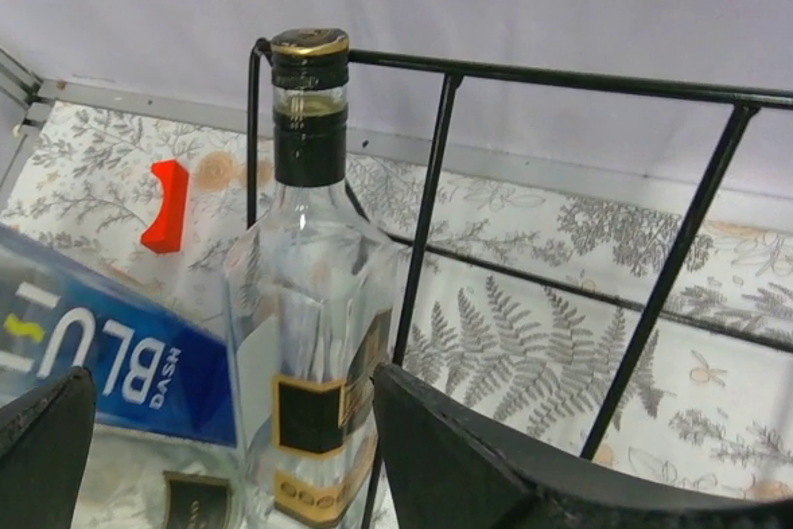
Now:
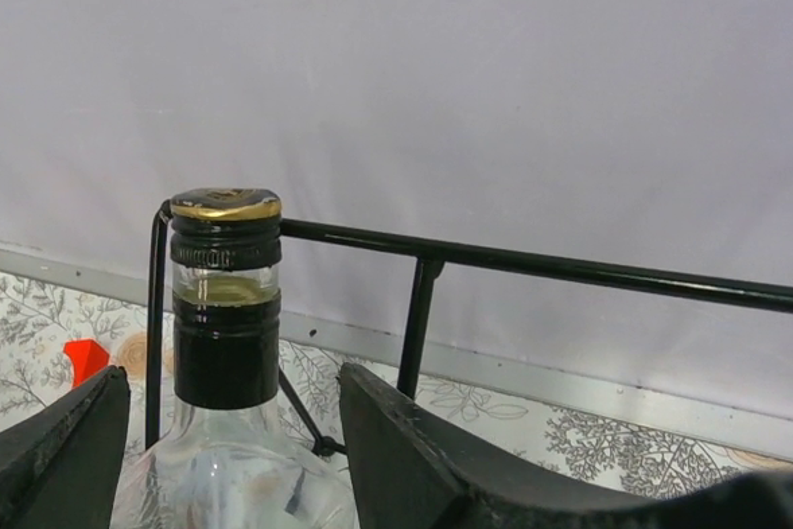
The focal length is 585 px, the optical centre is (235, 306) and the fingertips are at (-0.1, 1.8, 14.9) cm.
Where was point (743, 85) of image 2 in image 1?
out of view
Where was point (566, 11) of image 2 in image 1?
out of view
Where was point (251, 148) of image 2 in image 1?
out of view
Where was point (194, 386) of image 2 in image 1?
[288, 177]
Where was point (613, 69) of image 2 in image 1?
out of view
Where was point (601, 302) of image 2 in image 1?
[615, 106]
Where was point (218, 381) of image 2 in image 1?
[305, 172]
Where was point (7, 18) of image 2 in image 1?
out of view
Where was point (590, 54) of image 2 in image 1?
out of view
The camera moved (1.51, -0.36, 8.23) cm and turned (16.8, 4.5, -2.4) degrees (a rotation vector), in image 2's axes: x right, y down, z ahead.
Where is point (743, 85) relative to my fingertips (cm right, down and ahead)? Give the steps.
In image 1: out of view, so can't triangulate
Depth ≈ 16.0 cm
Right of the camera ≈ 14.1 cm
Down from the camera ≈ -6.2 cm
From the fingertips = (right, down, depth) - fingertips = (14.1, -6.2, 16.0) - (-0.1, 1.8, 14.9) = (14.2, -8.0, 1.1) cm
Would closing now pinch that exact spot? no
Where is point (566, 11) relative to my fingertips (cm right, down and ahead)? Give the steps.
In image 1: out of view, so can't triangulate
Depth ≈ 16.3 cm
Right of the camera ≈ 9.4 cm
Down from the camera ≈ -8.4 cm
From the fingertips = (right, down, depth) - fingertips = (9.4, -8.4, 16.3) - (-0.1, 1.8, 14.9) = (9.5, -10.2, 1.4) cm
Would closing now pinch that exact spot? no
